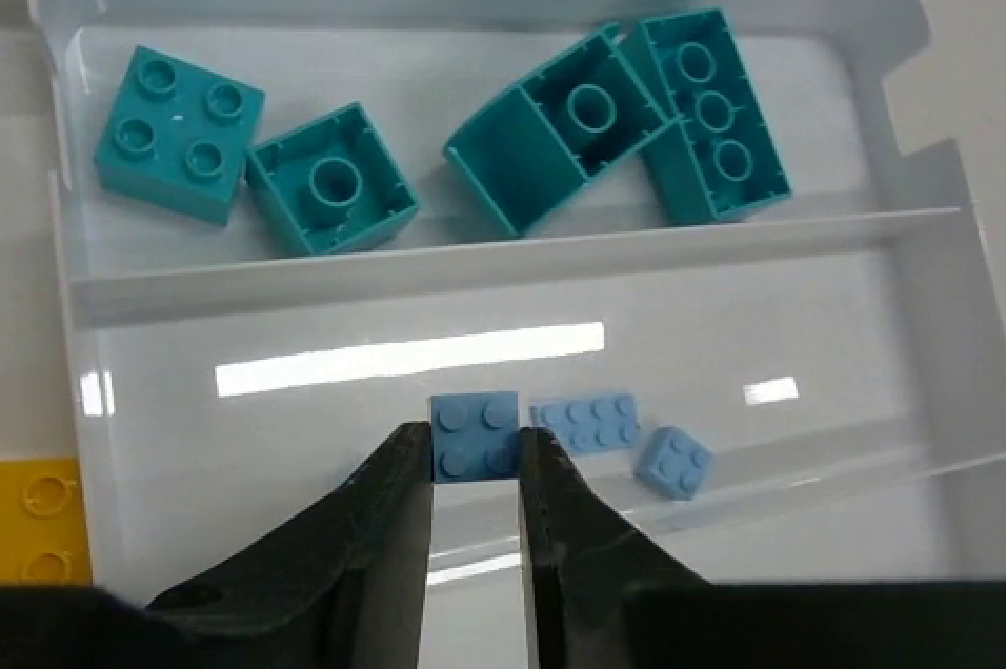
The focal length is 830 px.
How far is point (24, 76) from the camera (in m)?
0.205
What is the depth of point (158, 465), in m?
0.200
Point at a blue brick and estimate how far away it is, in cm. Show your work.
Location: (182, 123)
Endpoints: (155, 203), (200, 67)
Size in pixels = √((200 - 155)² + (203 - 67)²) = 143 px
True size ≈ 3.5 cm
Distance = focal length × true size / size in pixels = 830 × 3.5 / 143 = 20.3 cm
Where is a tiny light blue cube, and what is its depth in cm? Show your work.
Location: (672, 468)
Endpoints: (645, 448), (702, 479)
Size in pixels = √((702 - 645)² + (479 - 448)²) = 65 px
True size ≈ 1.9 cm
Distance = focal length × true size / size in pixels = 830 × 1.9 / 65 = 24.3 cm
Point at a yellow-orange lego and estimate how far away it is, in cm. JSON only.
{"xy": [3, 520], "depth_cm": 17.2}
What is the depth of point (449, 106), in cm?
24.2
